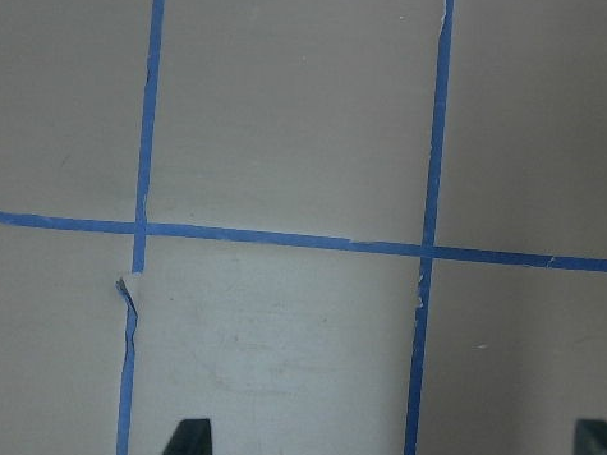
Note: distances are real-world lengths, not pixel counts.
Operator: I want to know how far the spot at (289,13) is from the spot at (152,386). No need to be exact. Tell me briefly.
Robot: Roughly 0.33 m.
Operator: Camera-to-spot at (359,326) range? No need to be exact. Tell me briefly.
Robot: It's about 0.49 m away.
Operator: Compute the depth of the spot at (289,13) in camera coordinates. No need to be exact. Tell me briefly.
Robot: 0.49 m or so.
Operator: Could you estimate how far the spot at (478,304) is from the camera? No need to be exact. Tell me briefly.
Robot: Its depth is about 0.48 m.
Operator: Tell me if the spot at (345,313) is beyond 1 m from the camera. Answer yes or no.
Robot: no
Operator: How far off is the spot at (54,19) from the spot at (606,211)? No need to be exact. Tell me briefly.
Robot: The distance is about 0.49 m.
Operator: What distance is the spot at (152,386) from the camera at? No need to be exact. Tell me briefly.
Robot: Roughly 0.51 m from the viewpoint.
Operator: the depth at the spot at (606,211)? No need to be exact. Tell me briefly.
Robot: Approximately 0.46 m.
